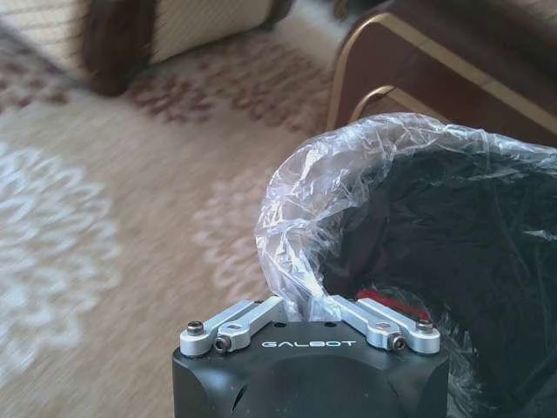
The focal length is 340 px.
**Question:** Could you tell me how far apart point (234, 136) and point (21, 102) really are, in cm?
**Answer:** 44.4

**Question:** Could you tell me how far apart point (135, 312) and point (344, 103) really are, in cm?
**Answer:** 52.5

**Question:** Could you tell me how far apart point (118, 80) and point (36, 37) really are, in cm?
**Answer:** 15.7

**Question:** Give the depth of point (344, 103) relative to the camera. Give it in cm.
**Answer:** 66.9

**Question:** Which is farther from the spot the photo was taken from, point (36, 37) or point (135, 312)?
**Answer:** point (36, 37)

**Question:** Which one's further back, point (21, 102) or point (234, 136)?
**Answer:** point (234, 136)

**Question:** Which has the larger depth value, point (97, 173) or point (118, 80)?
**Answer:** point (118, 80)

